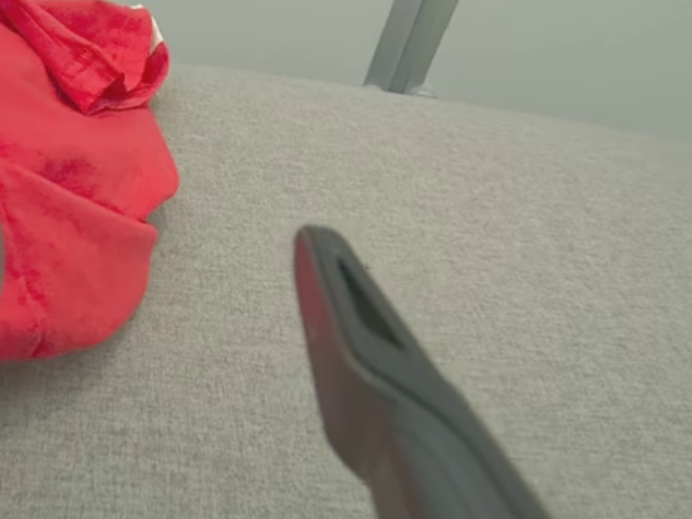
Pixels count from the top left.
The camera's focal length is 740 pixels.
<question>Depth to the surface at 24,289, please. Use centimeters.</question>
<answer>About 17.9 centimeters</answer>
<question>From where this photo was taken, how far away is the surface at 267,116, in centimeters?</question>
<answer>About 40.1 centimeters</answer>
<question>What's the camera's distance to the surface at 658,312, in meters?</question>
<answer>About 0.353 meters</answer>
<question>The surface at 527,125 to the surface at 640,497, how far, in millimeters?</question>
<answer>About 289 millimeters</answer>
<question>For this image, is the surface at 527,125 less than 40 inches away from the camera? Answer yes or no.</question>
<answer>Yes</answer>
